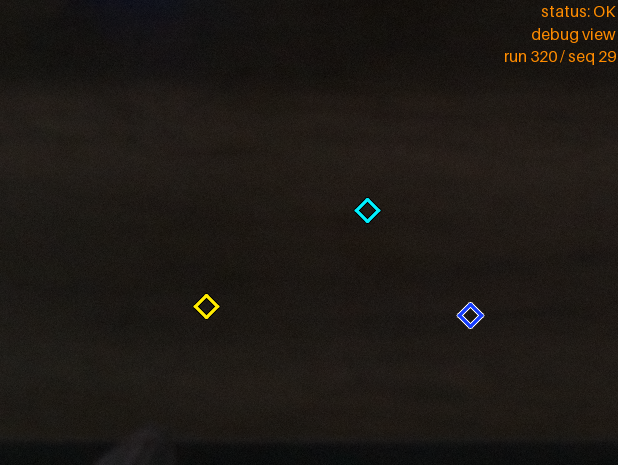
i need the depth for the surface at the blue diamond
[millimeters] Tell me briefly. Roughly 544 mm.
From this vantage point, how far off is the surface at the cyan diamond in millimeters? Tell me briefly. I'd say 514 mm.
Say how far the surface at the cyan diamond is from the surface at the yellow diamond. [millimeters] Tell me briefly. It comes to 153 mm.
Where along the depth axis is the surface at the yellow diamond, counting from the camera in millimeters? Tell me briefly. I'd estimate 572 mm.
